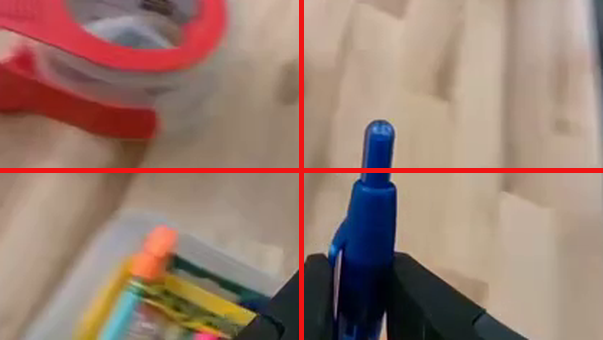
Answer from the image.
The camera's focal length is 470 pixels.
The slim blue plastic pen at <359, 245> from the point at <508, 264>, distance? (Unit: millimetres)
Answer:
229 mm
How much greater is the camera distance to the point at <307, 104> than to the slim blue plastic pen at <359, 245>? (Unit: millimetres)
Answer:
207 mm
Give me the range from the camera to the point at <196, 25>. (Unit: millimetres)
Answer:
240 mm
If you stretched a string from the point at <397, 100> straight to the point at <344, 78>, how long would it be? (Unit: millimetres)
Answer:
40 mm
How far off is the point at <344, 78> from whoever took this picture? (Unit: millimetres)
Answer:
321 mm
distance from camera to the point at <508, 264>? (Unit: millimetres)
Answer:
287 mm
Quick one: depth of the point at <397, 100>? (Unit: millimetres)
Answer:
325 mm
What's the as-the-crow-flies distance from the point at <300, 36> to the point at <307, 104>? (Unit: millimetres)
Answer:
56 mm
